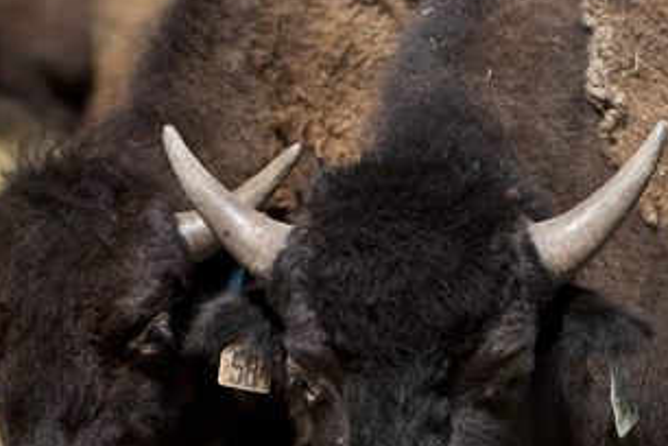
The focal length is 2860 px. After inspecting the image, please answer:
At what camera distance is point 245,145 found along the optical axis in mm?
8419

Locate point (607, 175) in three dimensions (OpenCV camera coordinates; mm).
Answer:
(646, -111, 6731)

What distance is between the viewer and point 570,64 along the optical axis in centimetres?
701

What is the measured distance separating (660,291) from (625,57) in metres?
0.84

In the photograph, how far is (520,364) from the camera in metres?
5.95

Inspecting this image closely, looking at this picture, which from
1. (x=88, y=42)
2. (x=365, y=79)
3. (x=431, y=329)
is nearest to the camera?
(x=431, y=329)

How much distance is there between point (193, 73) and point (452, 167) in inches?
103

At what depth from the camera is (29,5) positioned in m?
23.9

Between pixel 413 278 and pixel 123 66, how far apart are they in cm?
417

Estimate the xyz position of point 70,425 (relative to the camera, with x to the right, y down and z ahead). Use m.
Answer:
(-0.66, 0.51, 7.23)

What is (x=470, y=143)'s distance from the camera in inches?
256

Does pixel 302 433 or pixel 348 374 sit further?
pixel 302 433

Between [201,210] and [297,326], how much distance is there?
1.94ft

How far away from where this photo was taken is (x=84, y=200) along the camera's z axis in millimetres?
7749

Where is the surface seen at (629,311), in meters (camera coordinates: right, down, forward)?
(0.62, 0.18, 5.96)

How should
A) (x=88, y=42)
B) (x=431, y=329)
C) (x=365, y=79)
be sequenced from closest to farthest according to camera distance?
(x=431, y=329), (x=365, y=79), (x=88, y=42)

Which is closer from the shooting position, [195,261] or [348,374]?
[348,374]

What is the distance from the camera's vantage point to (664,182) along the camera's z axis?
6.65 metres

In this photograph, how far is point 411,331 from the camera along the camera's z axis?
569cm

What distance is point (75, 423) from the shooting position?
23.8 ft

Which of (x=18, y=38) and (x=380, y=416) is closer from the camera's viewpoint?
(x=380, y=416)

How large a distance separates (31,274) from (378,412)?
6.31 feet

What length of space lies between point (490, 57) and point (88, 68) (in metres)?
16.5
